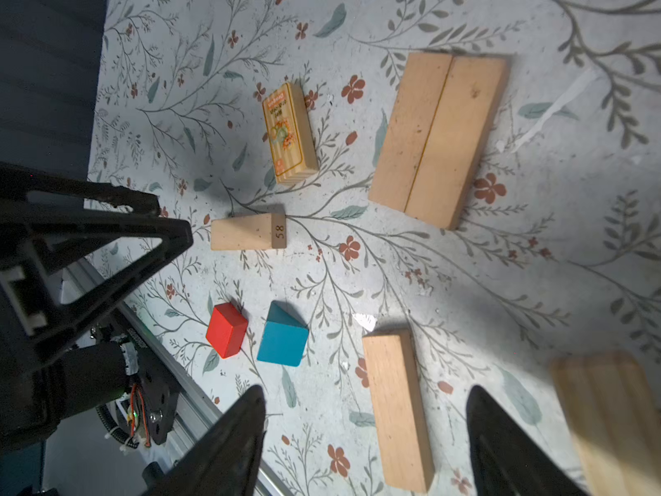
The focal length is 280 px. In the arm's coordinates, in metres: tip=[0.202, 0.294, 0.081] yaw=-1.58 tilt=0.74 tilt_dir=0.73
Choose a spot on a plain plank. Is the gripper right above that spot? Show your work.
Plain plank: pixel (406, 455)
Spot straight below the gripper: (429, 345)
Offset right in the picture ≈ -0.010 m
Offset up in the picture ≈ -0.052 m
Picture right, in the arm's axes = (cos(yaw), sin(yaw)) = (cos(-1.58), sin(-1.58)) = (-0.009, -1.000)
Picture up, in the arm's axes = (-sin(yaw), cos(yaw)) = (1.000, -0.009)
Move = offset right × picture right + offset up × picture up = -0.010 × (-0.009, -1.000) + (-0.052) × (1.000, -0.009) = (-0.052, 0.010) m
Target = tip + move = (0.202, 0.294) + (-0.052, 0.010) = (0.150, 0.304) m
Distance to move = √((-0.052)² + 0.010²) = 0.053 m
Lined up (within 0.02 m)? 0.053 ≥ 0.02, so no
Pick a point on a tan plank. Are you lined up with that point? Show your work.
Tan plank: pixel (417, 95)
Spot straight below the gripper: (429, 345)
Offset right in the picture ≈ 0.003 m
Offset up in the picture ≈ 0.123 m
Picture right, in the arm's axes = (cos(yaw), sin(yaw)) = (cos(-1.58), sin(-1.58)) = (-0.009, -1.000)
Picture up, in the arm's axes = (-sin(yaw), cos(yaw)) = (1.000, -0.009)
Move = offset right × picture right + offset up × picture up = 0.003 × (-0.009, -1.000) + 0.123 × (1.000, -0.009) = (0.123, -0.004) m
Target = tip + move = (0.202, 0.294) + (0.123, -0.004) = (0.325, 0.290) m
Distance to move = √(0.123² + (-0.004)²) = 0.123 m
Lined up (within 0.02 m)? 0.123 ≥ 0.02, so no
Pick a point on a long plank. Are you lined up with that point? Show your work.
Long plank: pixel (621, 439)
Spot straight below the gripper: (429, 345)
Offset right in the picture ≈ 0.076 m
Offset up in the picture ≈ -0.018 m
Picture right, in the arm's axes = (cos(yaw), sin(yaw)) = (cos(-1.58), sin(-1.58)) = (-0.009, -1.000)
Picture up, in the arm's axes = (-sin(yaw), cos(yaw)) = (1.000, -0.009)
Move = offset right × picture right + offset up × picture up = 0.076 × (-0.009, -1.000) + (-0.018) × (1.000, -0.009) = (-0.019, -0.076) m
Target = tip + move = (0.202, 0.294) + (-0.019, -0.076) = (0.183, 0.218) m
Distance to move = √((-0.019)² + (-0.076)²) = 0.078 m
Lined up (within 0.02 m)? 0.078 ≥ 0.02, so no
